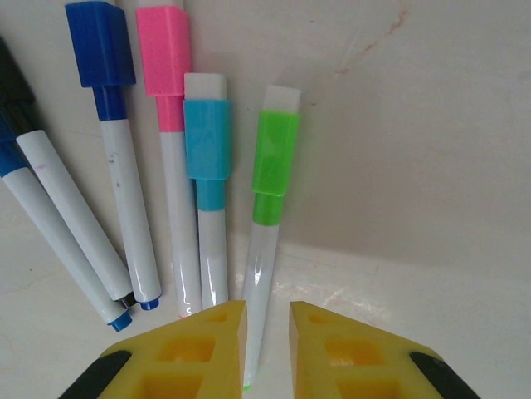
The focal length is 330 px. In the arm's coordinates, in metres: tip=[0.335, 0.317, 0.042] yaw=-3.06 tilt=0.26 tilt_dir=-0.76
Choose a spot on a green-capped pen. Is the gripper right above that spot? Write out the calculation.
Green-capped pen: pixel (259, 282)
Where the gripper would land: (280, 275)
Offset right in the picture ≈ -0.006 m
Offset up in the picture ≈ 0.000 m
Picture right, in the arm's axes = (cos(yaw), sin(yaw)) = (cos(-3.06), sin(-3.06)) = (-0.997, -0.082)
Picture up, in the arm's axes = (-sin(yaw), cos(yaw)) = (0.082, -0.997)
Move = offset right × picture right + offset up × picture up = -0.006 × (-0.997, -0.082) + 0.000 × (0.082, -0.997) = (0.006, 0.000) m
Target = tip + move = (0.335, 0.317) + (0.006, 0.000) = (0.341, 0.317) m
Distance to move = √(0.006² + 0.000²) = 0.006 m
Lined up (within 0.02 m)? 0.006 < 0.02, so yes
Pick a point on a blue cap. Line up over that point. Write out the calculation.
Blue cap: pixel (99, 41)
Where the gripper would land: (280, 275)
Offset right in the picture ≈ -0.052 m
Offset up in the picture ≈ 0.076 m
Picture right, in the arm's axes = (cos(yaw), sin(yaw)) = (cos(-3.06), sin(-3.06)) = (-0.997, -0.082)
Picture up, in the arm's axes = (-sin(yaw), cos(yaw)) = (0.082, -0.997)
Move = offset right × picture right + offset up × picture up = -0.052 × (-0.997, -0.082) + 0.076 × (0.082, -0.997) = (0.058, -0.072) m
Target = tip + move = (0.335, 0.317) + (0.058, -0.072) = (0.393, 0.245) m
Distance to move = √(0.058² + (-0.072)²) = 0.092 m
Already lined up (within 0.02 m)? 0.092 ≥ 0.02, so no
